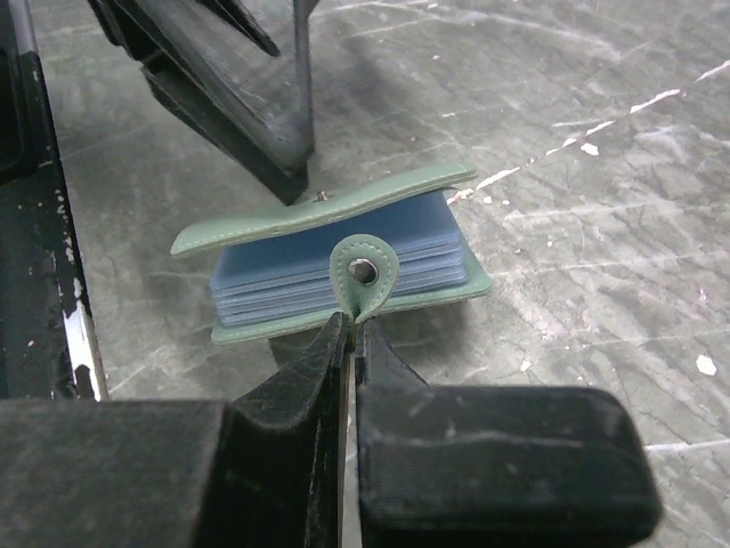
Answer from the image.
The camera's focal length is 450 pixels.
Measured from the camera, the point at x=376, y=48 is 274 millimeters away.
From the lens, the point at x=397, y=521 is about 29 millimeters away.
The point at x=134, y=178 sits 249 millimeters from the camera.
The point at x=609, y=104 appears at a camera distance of 235 millimeters.
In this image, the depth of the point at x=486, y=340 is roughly 186 millimeters.
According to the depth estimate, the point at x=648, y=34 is 255 millimeters from the camera.
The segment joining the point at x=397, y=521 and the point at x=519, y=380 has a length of 162 millimeters.
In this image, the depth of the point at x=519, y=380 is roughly 178 millimeters.
